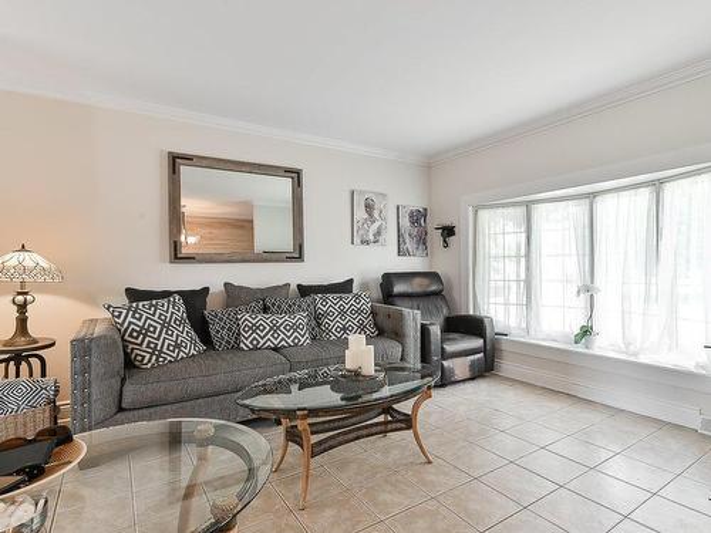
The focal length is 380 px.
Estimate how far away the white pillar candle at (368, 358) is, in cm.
222.5
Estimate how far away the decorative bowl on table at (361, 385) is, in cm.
214.8
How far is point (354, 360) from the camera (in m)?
2.240
